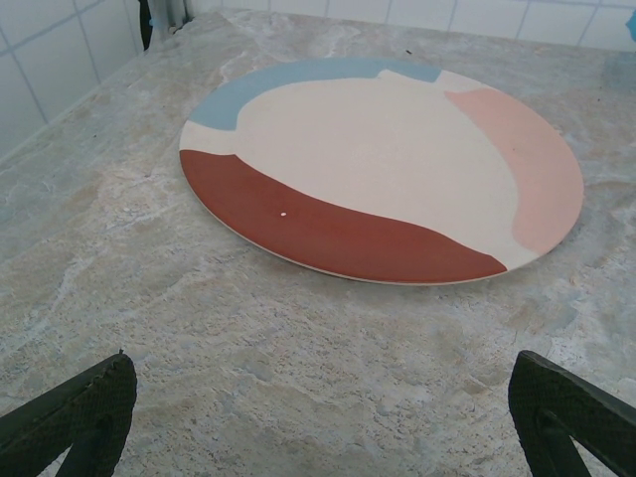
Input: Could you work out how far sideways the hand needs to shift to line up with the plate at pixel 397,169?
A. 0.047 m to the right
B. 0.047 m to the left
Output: A. 0.047 m to the right
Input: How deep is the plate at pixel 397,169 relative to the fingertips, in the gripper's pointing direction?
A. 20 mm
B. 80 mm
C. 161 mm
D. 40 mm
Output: C. 161 mm
